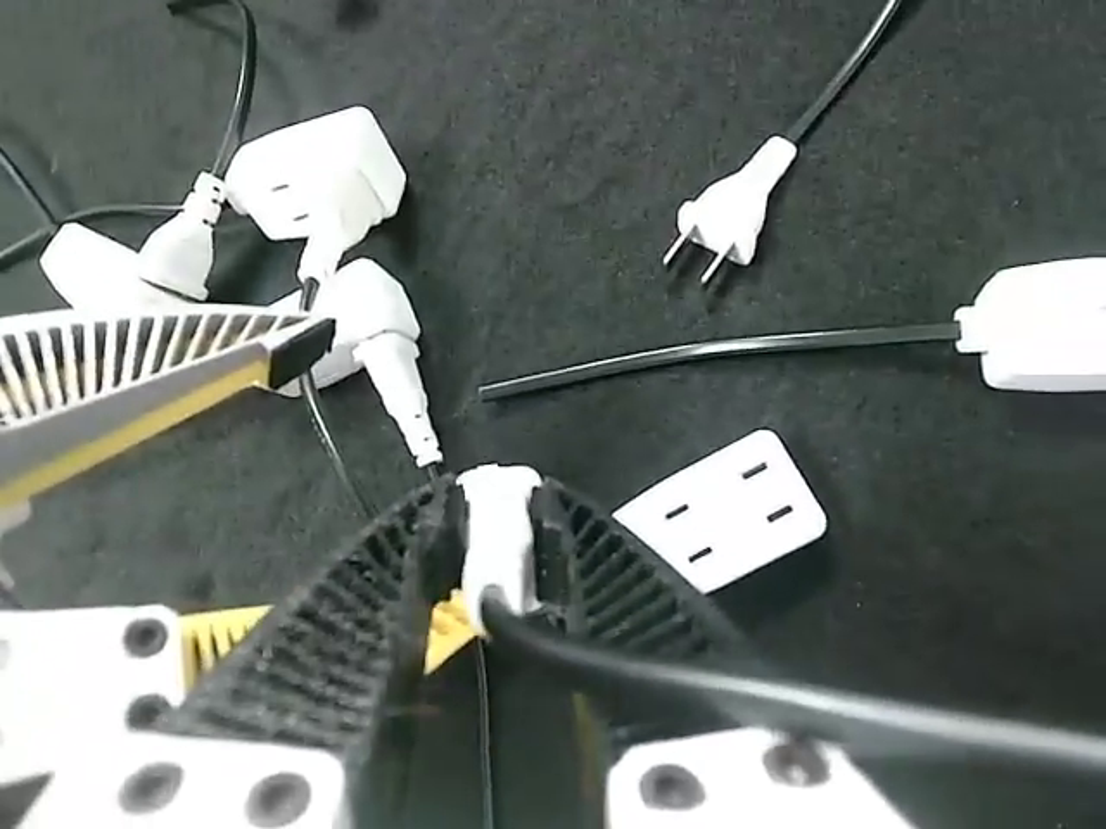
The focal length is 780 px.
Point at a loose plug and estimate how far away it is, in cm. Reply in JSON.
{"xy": [726, 211], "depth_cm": 21.9}
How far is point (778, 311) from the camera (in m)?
0.222
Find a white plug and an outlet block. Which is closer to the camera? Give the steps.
White plug: at (496, 553), depth ≈ 12.0 cm
Outlet block: at (726, 501), depth ≈ 19.1 cm
Depths: 12.0 < 19.1
Closer to the camera: white plug
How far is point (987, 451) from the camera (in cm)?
20.4
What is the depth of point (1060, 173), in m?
0.216
